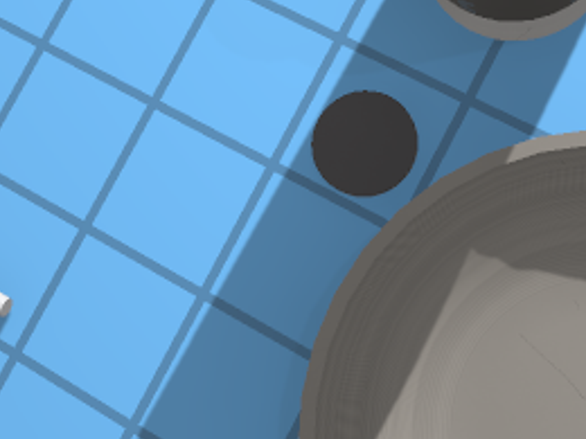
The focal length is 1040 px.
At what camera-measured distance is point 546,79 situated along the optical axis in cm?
21.9

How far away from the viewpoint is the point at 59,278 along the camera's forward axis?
0.241 m

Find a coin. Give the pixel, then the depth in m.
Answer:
[363,142], 0.225 m

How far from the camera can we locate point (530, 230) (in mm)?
208

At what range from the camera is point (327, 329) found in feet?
0.660
